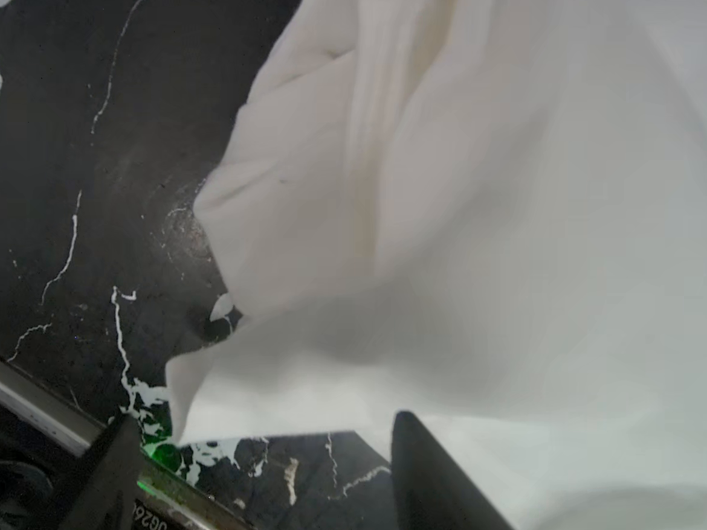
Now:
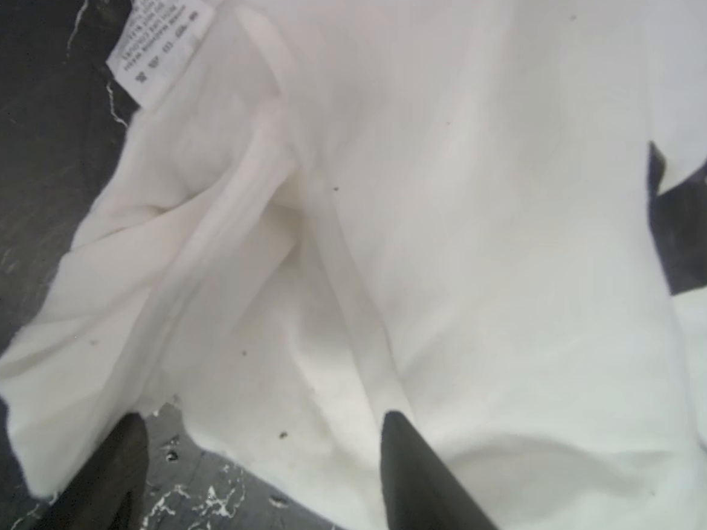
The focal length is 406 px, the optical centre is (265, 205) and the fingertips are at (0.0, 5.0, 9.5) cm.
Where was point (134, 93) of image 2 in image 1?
out of view
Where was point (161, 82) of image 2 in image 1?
out of view
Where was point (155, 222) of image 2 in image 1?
[328, 67]
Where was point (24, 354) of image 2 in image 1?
[217, 192]
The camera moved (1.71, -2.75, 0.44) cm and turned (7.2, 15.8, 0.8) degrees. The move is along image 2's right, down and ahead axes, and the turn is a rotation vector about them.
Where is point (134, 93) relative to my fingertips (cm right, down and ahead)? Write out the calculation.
In image 1: out of view, so can't triangulate
Depth by eye ≈ 11.4 cm
Right of the camera ≈ -3.7 cm
Down from the camera ≈ -2.9 cm
Offset = (right, down, depth) - fingertips = (-3.7, -2.9, 11.4) - (0.0, 5.0, 9.5) = (-3.7, -7.9, 1.9) cm
Would the fingertips close on that exact spot? no
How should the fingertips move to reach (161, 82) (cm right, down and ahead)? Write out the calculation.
In image 1: out of view, so can't triangulate
Depth by eye ≈ 11.3 cm
Right of the camera ≈ -2.9 cm
Down from the camera ≈ -3.2 cm
Offset = (right, down, depth) - fingertips = (-2.9, -3.2, 11.3) - (0.0, 5.0, 9.5) = (-2.9, -8.2, 1.8) cm
Would the fingertips close on that exact spot? no
